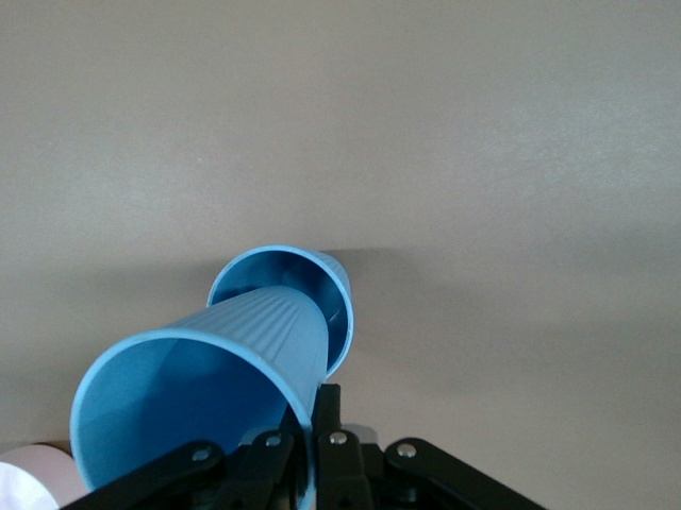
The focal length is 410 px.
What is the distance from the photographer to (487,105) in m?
0.30

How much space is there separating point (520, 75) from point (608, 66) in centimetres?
5.8

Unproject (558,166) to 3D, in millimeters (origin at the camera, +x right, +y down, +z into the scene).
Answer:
(155, -65, 295)

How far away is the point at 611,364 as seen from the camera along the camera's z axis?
30.7cm

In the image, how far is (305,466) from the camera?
12.6cm

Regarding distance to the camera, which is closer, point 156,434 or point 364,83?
point 156,434

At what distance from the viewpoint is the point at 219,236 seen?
1.094 feet

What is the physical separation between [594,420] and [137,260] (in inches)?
15.26

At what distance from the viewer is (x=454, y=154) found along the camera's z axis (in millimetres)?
303

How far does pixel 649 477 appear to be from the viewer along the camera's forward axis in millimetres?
313

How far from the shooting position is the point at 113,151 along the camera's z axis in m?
0.34

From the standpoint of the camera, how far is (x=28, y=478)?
0.34 metres

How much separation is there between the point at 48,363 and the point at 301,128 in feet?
1.02

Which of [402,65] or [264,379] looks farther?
[402,65]

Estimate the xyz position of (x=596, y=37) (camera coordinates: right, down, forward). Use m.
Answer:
(0.175, -0.152, 0.282)

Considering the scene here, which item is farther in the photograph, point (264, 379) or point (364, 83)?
point (364, 83)

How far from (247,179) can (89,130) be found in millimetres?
140

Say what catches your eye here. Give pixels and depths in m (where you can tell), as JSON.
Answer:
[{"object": "standing cup", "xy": [334, 293]}, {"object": "held cup", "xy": [203, 381], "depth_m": 0.188}]
